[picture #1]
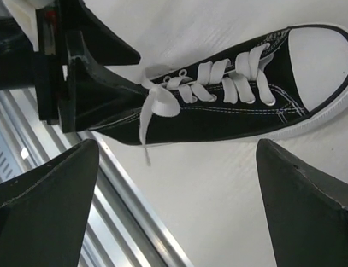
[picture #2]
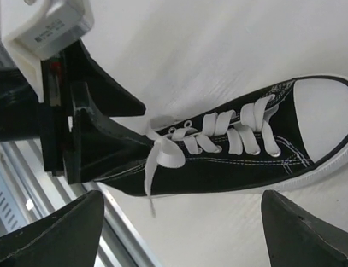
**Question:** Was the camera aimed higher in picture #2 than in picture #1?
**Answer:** yes

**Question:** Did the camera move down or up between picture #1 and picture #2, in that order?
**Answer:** up

